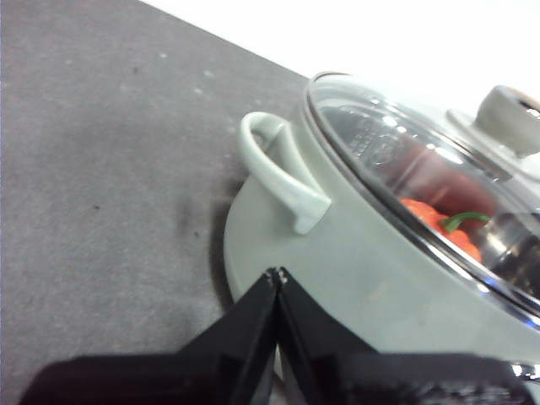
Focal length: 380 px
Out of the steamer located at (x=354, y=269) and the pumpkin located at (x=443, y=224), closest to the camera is the steamer.
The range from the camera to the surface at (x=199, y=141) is 40 cm.
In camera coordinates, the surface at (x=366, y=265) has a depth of 17 cm.
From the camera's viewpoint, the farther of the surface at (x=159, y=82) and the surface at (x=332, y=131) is the surface at (x=159, y=82).
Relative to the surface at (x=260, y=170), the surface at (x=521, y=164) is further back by 4 cm.
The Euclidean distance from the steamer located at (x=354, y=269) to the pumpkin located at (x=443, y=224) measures 14 cm.
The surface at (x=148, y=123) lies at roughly 38 cm from the camera.
